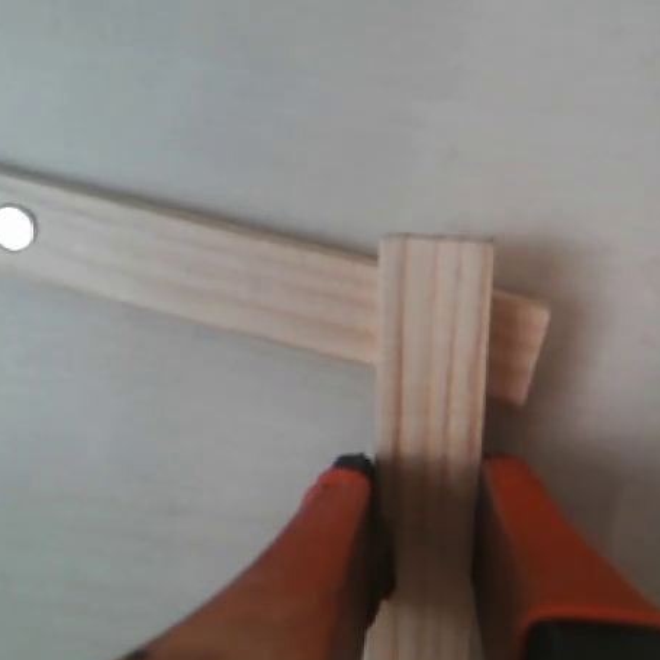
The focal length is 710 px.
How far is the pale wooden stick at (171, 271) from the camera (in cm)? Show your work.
Actual size ≈ 1.7 cm
Endpoints: (162, 311), (185, 215)
Size in the image = √((185 − 162)² + (311 − 215)²) = 99 px
Distance = focal length × actual size / size in the image = 710 × 1.7 / 99 = 12.2 cm
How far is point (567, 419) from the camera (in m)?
0.132
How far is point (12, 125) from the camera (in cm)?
13.1
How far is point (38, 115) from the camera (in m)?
0.130
